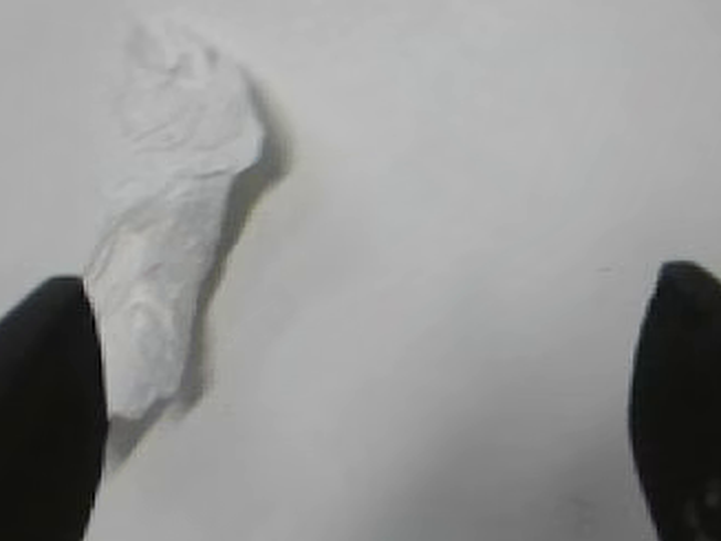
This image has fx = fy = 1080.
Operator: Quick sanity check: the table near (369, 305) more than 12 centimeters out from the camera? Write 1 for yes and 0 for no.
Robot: 1
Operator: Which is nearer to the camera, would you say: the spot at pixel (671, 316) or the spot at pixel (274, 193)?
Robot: The spot at pixel (671, 316).
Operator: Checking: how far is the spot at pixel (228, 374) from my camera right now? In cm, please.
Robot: Approx. 29.4 centimeters.
